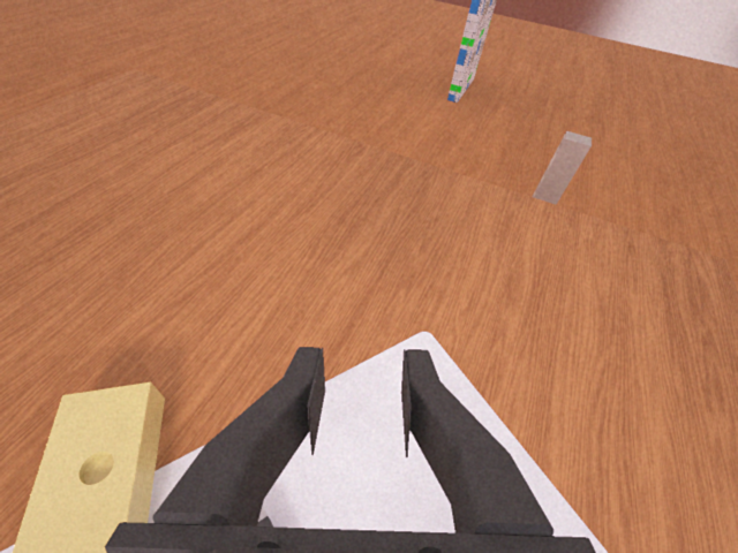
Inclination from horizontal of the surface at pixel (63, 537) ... 0 degrees
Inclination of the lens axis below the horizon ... 49 degrees
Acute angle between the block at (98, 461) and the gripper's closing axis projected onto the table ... 76 degrees
